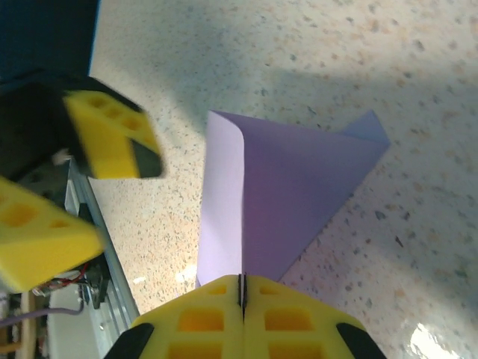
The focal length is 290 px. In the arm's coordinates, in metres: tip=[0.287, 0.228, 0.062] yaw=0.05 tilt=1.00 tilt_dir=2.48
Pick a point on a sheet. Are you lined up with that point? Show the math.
Sheet: at (287, 187)
Where the gripper would land if lowered vertically: (341, 270)
Gap right in the image ≈ 0.003 m
Gap up in the image ≈ 0.034 m
Image right, in the arm's axes = (cos(yaw), sin(yaw)) = (cos(0.05), sin(0.05)) = (0.999, 0.050)
Image up, in the arm's axes = (-sin(yaw), cos(yaw)) = (-0.050, 0.999)
Move = gap right × image right + gap up × image up = 0.003 × (0.999, 0.050) + 0.034 × (-0.050, 0.999) = (0.001, 0.034) m
New position = tip + move = (0.287, 0.228) + (0.001, 0.034) = (0.288, 0.262) m
Distance to move = √(0.001² + 0.034²) = 0.034 m
Lined up (within 0.02 m)? 0.034 ≥ 0.02, so no
